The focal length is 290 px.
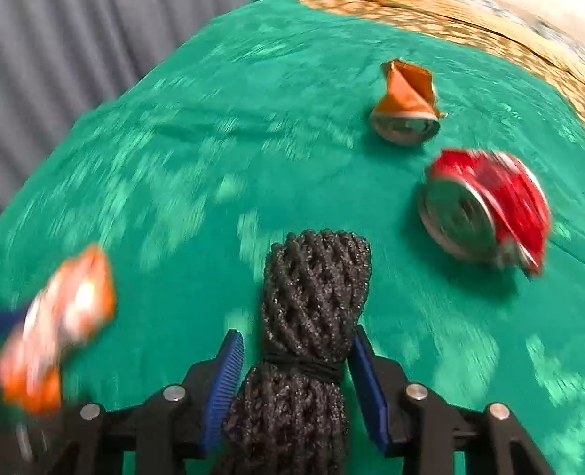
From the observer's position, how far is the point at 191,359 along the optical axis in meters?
0.128

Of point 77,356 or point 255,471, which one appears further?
point 77,356

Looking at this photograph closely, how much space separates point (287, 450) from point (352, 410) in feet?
0.176

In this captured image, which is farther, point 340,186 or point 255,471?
point 340,186

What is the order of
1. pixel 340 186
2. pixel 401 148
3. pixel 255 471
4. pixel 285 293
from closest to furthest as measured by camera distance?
1. pixel 255 471
2. pixel 285 293
3. pixel 340 186
4. pixel 401 148

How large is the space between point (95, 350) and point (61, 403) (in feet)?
0.142

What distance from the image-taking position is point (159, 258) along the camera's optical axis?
165mm

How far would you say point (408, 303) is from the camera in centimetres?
14.0

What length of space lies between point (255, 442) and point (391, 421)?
0.131 feet

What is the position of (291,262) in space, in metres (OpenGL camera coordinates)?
(0.000, -0.010, -0.114)

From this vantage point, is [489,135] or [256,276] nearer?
[256,276]

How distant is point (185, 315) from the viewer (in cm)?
14.3

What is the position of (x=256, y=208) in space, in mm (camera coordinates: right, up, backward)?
(-23, 19, -182)

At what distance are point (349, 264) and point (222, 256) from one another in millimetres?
81

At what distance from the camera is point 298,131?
22.7cm

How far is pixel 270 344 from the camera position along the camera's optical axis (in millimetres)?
96

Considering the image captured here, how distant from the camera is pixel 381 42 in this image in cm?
36.2

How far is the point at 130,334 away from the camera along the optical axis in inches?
5.38

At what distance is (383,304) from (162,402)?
0.113 metres

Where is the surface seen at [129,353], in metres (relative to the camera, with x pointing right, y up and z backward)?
(-0.089, -0.061, -0.130)

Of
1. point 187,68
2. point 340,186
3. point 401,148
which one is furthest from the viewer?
point 187,68

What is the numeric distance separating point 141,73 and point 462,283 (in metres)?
1.416

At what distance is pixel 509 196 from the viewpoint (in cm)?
11.7
